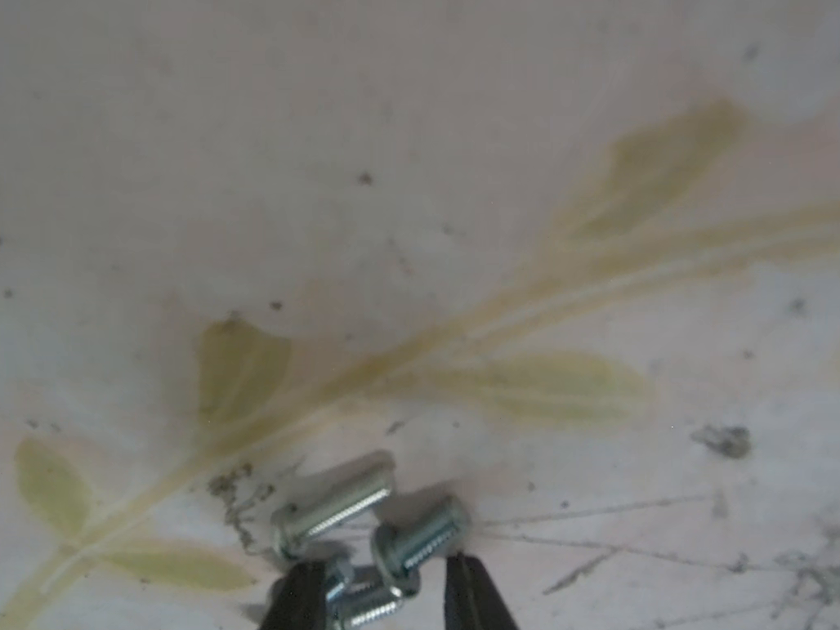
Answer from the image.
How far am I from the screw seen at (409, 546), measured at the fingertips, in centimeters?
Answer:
Approximately 1.0 centimeters
